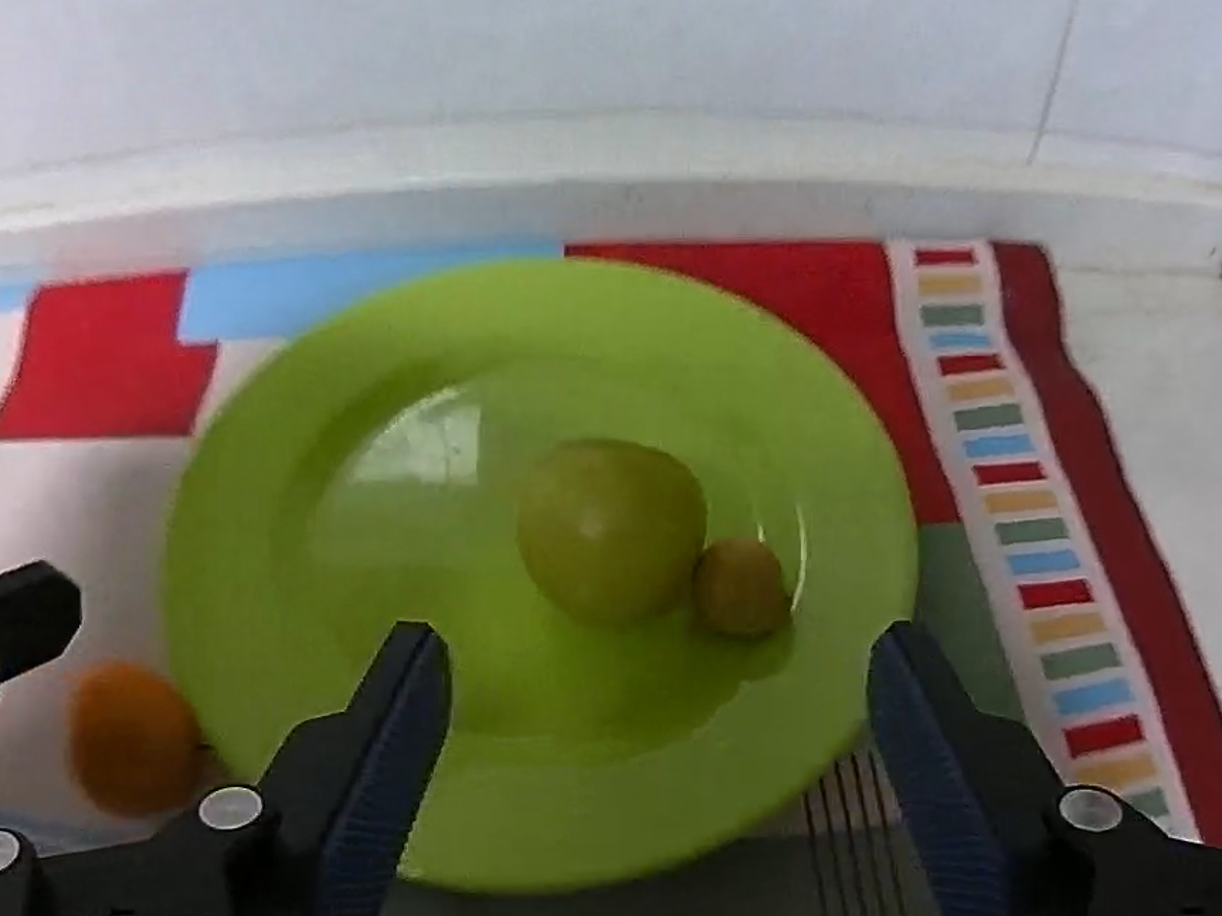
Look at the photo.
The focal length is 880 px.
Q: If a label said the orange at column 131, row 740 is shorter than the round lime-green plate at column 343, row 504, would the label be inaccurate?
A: No
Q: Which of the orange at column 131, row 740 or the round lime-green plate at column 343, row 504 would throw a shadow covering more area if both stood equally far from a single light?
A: The round lime-green plate
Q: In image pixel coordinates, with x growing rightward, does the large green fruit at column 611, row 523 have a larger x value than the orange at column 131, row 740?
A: Yes
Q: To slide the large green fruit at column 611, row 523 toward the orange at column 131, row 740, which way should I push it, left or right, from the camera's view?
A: Left
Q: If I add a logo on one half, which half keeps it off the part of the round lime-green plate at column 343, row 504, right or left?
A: Right
